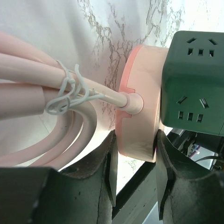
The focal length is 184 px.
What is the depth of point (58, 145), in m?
0.106
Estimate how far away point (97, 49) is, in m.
0.140
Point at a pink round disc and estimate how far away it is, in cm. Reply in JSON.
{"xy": [139, 116], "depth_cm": 12.1}
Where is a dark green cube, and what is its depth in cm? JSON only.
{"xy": [207, 84], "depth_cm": 10.3}
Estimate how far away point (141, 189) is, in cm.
30.3
